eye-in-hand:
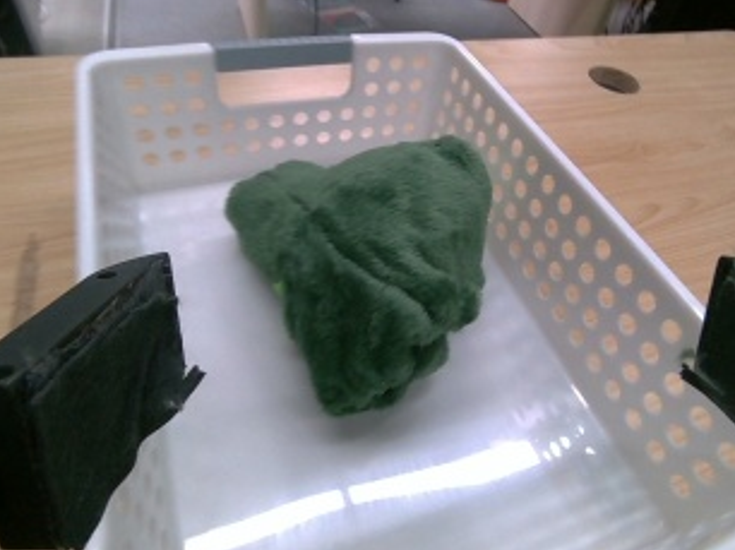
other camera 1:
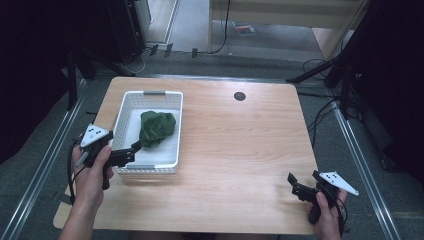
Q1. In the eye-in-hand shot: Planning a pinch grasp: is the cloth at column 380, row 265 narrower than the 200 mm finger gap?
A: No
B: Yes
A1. B

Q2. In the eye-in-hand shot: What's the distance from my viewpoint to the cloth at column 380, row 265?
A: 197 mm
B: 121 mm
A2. A

